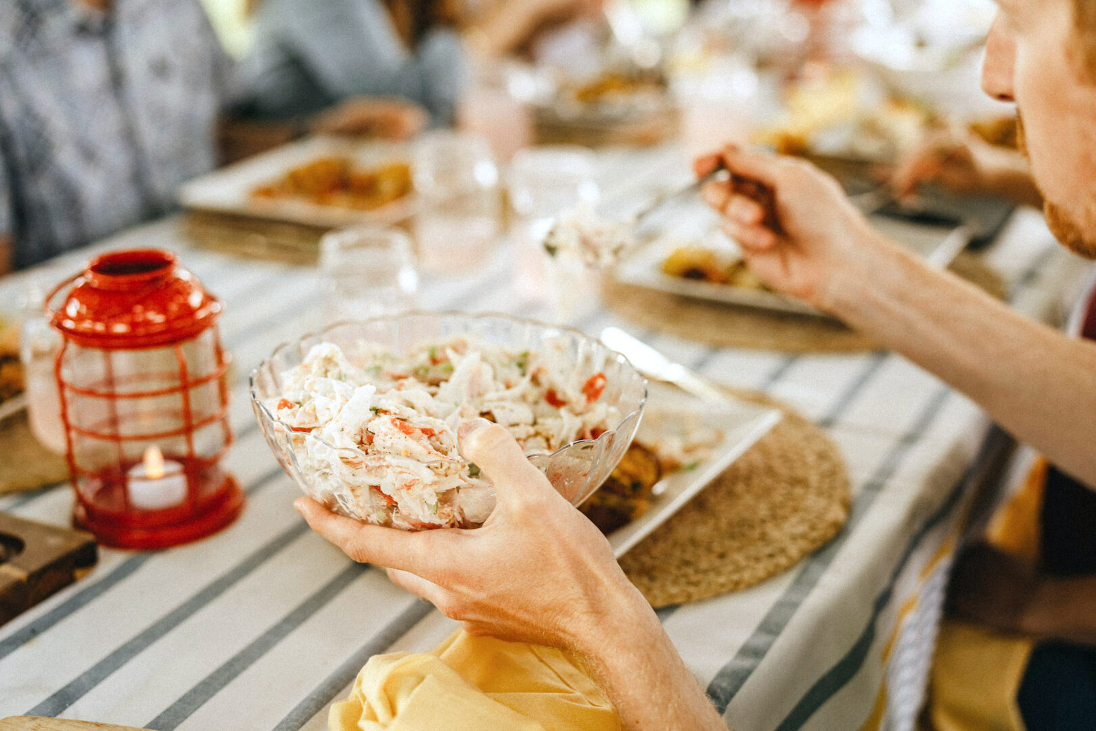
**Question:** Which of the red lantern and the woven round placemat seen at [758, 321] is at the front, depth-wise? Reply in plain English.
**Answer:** For the red lantern versus the woven round placemat seen at [758, 321], closer to the camera is the red lantern.

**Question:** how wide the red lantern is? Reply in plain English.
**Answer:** Edge to edge, the red lantern spans 103 millimetres.

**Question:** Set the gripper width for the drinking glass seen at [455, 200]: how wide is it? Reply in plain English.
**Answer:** The breadth of the drinking glass seen at [455, 200] is about 76 millimetres.

